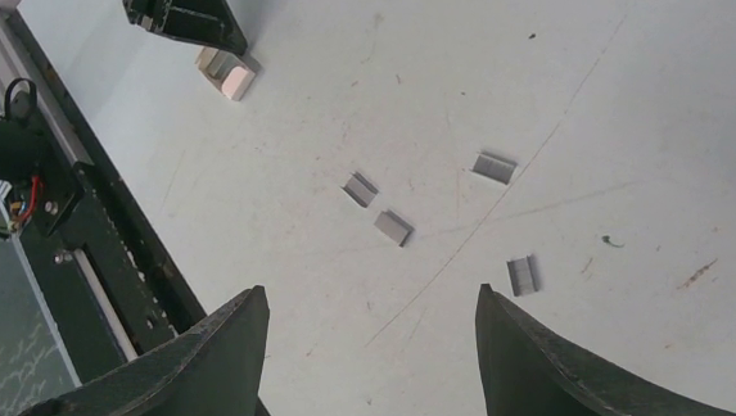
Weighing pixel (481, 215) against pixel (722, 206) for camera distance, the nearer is pixel (722, 206).
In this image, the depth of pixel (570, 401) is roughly 8 cm.
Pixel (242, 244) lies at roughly 45 cm from the camera.
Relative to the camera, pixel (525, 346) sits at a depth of 10 cm.
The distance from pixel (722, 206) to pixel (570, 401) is 26 cm.
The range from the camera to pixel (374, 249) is 39 cm.
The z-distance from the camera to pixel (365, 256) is 39 cm.
